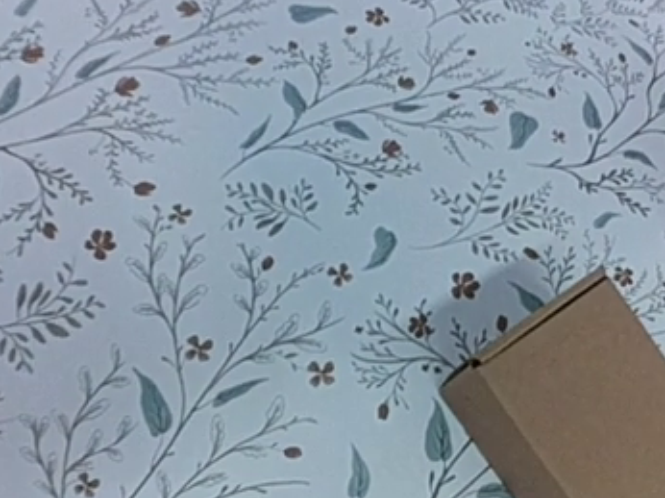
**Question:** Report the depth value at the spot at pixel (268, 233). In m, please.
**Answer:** ~0.352m

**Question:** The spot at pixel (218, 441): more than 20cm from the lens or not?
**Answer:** yes

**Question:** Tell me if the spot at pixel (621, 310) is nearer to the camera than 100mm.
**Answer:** no

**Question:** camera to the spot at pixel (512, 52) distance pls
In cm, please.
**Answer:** ~43.5cm

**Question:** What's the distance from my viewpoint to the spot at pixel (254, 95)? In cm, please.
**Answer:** ~39.0cm

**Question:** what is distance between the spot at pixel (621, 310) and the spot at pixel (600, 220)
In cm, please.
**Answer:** ~10.0cm

